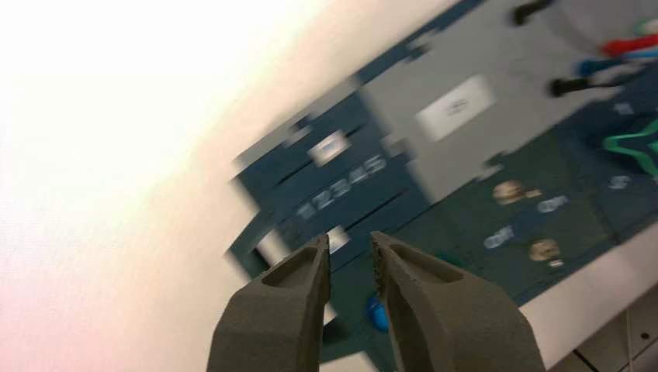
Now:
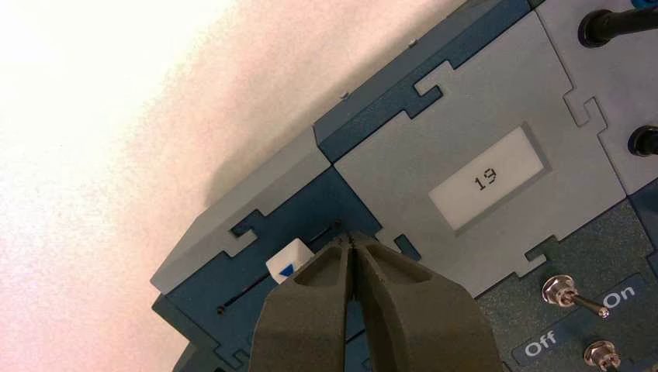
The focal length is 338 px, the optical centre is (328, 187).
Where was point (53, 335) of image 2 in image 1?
[127, 246]
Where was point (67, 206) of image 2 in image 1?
[159, 140]
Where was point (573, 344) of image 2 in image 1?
[522, 240]
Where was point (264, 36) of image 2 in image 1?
[313, 31]
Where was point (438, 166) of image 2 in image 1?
[424, 95]
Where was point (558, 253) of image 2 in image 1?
[509, 164]
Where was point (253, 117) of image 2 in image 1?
[300, 85]
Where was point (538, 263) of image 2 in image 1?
[495, 170]
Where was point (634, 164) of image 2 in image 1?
[550, 104]
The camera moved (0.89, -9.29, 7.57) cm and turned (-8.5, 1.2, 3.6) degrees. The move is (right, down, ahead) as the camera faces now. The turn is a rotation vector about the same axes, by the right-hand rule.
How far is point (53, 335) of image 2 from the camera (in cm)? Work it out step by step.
Match in image 1: (127, 246)
Lens distortion: small
With the camera's turn undone = (127, 246) rotated by (8.5, -1.2, -3.6) degrees = (123, 208)
Parallax in y = 208 - 335 = -127 px
Pixels from centre = 208 - 187 = 21 px
Depth = (focal length * move down - pixels from centre * move ahead) / parallax = (338 * (-9.29) - 21 * 7.57) / (-127) = (-3140.02 - 158.97) / (-127) = -3298.99 / (-127) = 26.0 cm
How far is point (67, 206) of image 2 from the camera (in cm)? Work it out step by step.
Match in image 1: (159, 140)
Lens distortion: small
With the camera's turn undone = (159, 140) rotated by (8.5, -1.2, -3.6) degrees = (140, 98)
Parallax in y = 98 - 206 = -108 px
Pixels from centre = 98 - 187 = -89 px
Depth = (focal length * move down - pixels from centre * move ahead) / parallax = (338 * (-9.29) - (-89) * 7.57) / (-108) = (-3140.02 - (-673.73)) / (-108) = -2466.29 / (-108) = 22.8 cm
